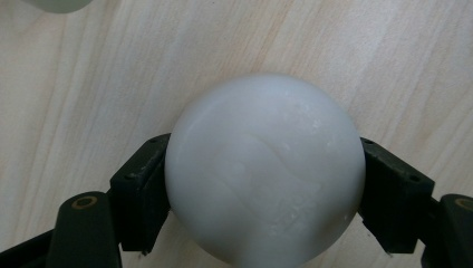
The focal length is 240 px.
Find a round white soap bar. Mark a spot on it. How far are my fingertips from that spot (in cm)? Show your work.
Where the fingertips would meet: pixel (257, 150), depth ≈ 11.4 cm
Round white soap bar: pixel (264, 156), depth ≈ 6.9 cm
Ahead = object depth − fingertip depth = 6.9 − 11.4 = -4.5 cm
Right of the fingertips ≈ -0.1 cm
Down from the fingertips ≈ -0.1 cm
Straight-line distance = √(ahead² + right² + down²) = √((-4.5)² + (-0.1)² + (-0.1)²) = 4.5 cm
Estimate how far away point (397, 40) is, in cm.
10.2
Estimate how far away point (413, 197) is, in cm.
6.6
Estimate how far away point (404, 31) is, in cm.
10.1
